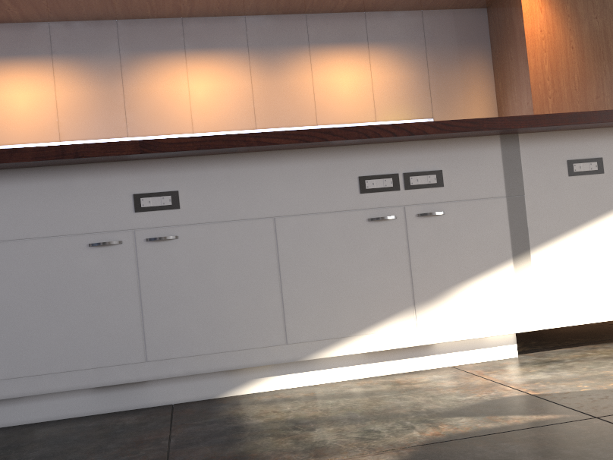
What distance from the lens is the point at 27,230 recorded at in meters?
2.39

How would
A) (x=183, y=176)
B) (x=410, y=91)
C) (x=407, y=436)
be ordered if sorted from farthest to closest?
(x=410, y=91) > (x=183, y=176) > (x=407, y=436)

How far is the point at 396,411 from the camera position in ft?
6.65

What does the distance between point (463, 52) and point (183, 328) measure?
13.2 ft

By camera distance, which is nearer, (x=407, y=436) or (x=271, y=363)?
(x=407, y=436)

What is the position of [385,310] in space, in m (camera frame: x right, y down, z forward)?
(0.31, 0.31, 2.60)

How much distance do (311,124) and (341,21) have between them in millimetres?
879

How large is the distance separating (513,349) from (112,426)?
1.60 metres

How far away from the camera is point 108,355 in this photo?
241 cm

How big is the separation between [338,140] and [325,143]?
0.20 ft

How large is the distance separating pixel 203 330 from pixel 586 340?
172 centimetres

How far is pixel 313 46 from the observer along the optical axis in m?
5.38

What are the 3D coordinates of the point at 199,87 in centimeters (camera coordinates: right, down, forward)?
(-82, -109, 519)

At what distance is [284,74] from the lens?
532 centimetres

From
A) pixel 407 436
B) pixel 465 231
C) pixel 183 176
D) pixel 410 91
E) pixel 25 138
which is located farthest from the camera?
pixel 410 91

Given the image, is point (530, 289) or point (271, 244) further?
point (530, 289)

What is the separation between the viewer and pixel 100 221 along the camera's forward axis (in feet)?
7.98

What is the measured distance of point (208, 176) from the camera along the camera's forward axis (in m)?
2.51

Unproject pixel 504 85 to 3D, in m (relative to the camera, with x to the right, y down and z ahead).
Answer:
(1.61, -1.17, 5.47)

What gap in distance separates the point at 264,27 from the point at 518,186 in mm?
3175

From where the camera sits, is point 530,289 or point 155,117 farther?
point 155,117

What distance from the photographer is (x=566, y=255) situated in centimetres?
275

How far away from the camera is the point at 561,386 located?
6.98 feet
